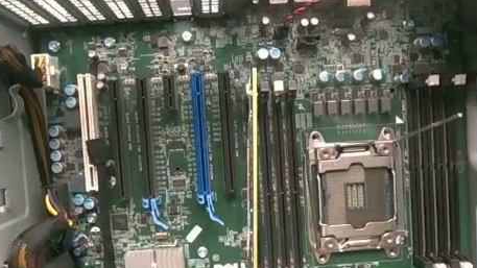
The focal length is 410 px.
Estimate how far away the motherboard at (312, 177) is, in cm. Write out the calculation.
Actual span: about 30.6 cm
Edge pixels: (70, 194), (464, 167)
Span in the image = sqrt((464 - 70)^2 + (194 - 167)^2) = 395 px
Distance = focal length * actual span / span in the image = 410 * 30.6 / 395 = 31.8 cm
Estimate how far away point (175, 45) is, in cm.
31.0
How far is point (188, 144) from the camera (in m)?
0.314
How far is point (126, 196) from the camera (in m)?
0.305
